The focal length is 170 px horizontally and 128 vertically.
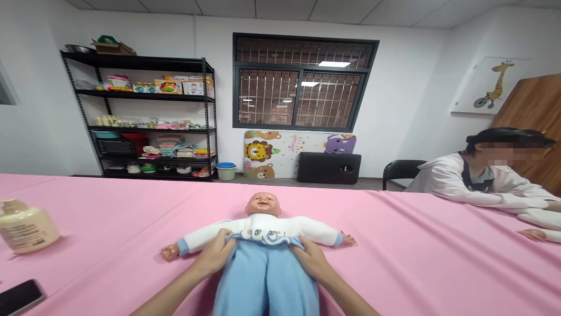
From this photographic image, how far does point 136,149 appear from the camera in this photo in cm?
215.4

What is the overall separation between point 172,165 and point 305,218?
2364 mm

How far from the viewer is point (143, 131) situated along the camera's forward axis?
204.0cm

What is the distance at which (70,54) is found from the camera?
152.2 cm

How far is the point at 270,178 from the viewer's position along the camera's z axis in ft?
8.12

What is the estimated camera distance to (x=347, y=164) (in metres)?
2.66

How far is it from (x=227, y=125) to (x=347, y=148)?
5.994 feet

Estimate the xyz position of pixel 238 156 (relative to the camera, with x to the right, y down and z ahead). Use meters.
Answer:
(-0.604, -0.033, 2.326)

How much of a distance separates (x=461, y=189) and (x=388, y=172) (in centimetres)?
45.7

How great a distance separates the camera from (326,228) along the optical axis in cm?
47.7

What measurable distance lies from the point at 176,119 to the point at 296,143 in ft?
5.68

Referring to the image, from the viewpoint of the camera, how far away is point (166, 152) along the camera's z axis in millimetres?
2184

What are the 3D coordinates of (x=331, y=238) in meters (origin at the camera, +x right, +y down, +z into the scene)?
(0.137, 0.289, 0.464)

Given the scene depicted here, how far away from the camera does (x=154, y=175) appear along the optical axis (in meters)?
2.31

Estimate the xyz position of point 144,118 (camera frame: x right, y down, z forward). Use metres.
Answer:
(-1.834, -0.700, 2.095)

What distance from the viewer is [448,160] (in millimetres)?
1103

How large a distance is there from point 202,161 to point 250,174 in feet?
2.30

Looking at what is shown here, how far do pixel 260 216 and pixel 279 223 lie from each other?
60 mm
